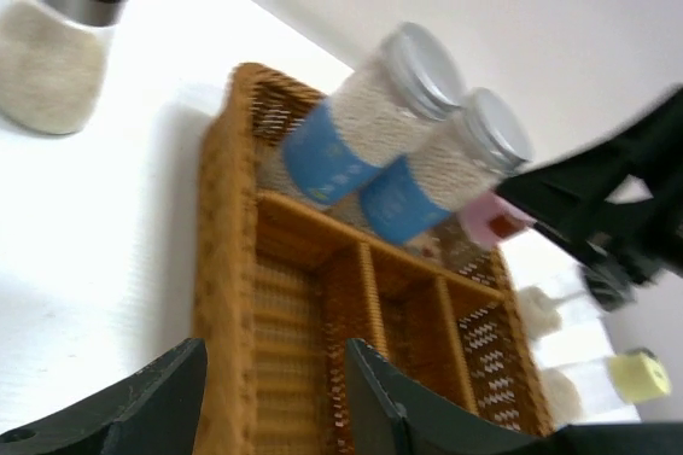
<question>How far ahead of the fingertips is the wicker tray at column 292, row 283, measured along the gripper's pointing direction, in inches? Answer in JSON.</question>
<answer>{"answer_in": 6}</answer>
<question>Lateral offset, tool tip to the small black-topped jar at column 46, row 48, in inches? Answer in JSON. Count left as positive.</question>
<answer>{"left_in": 5}</answer>
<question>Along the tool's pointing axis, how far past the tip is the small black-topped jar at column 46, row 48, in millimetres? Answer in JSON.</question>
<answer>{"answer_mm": 161}</answer>
